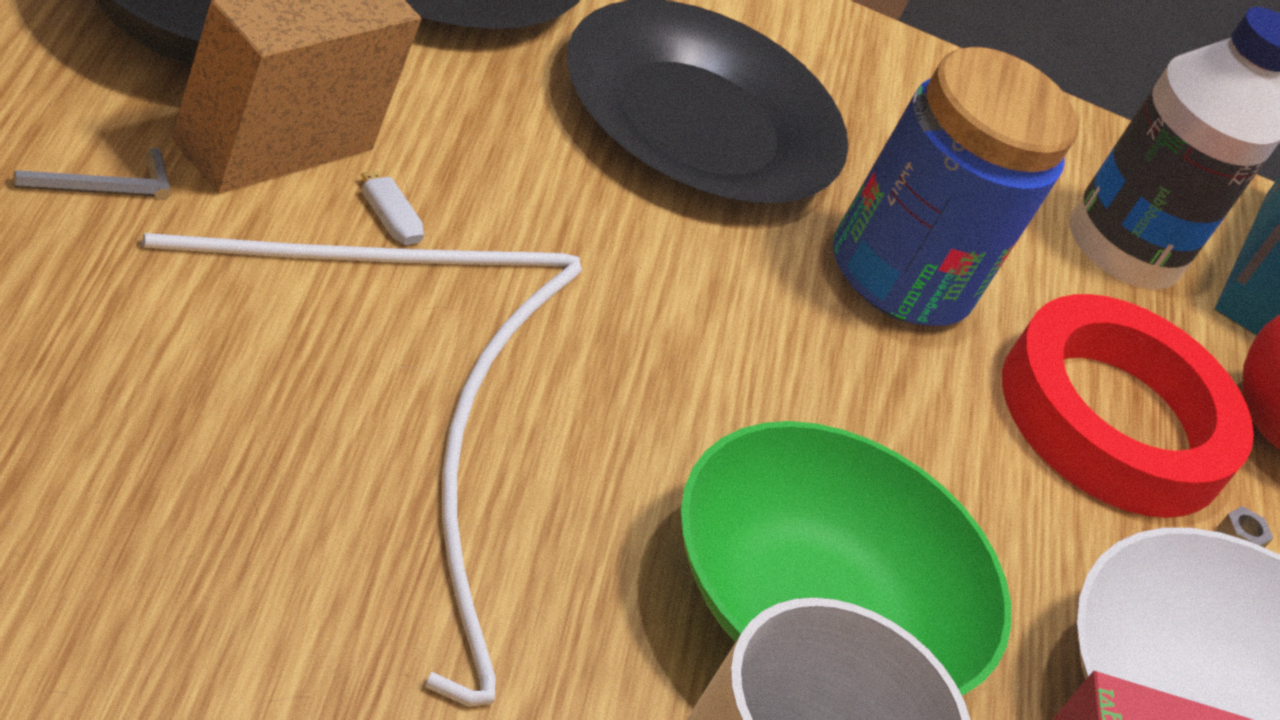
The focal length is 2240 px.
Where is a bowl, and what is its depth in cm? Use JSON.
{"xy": [843, 540], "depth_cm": 87.9}
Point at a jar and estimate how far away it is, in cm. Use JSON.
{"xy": [955, 186], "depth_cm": 94.0}
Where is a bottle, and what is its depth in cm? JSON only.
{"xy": [1185, 157], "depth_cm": 103.3}
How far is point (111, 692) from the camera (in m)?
0.716
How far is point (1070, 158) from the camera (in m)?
1.142
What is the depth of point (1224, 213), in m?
1.062
